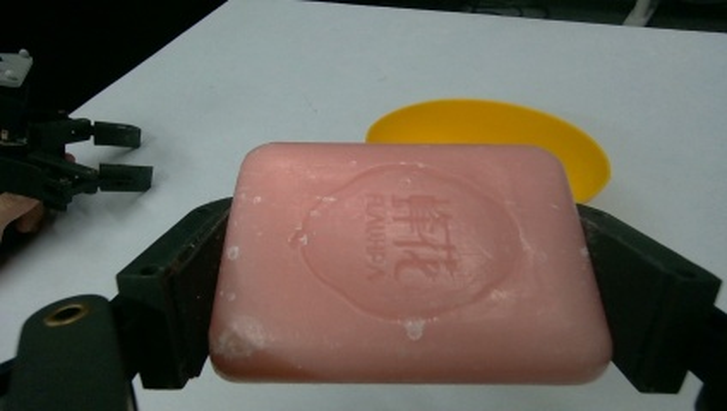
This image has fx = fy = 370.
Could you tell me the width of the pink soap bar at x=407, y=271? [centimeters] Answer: 4.9 cm.
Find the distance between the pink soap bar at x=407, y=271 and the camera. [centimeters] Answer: 7.1 cm.
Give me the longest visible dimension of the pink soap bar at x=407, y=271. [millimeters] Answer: 74 mm.
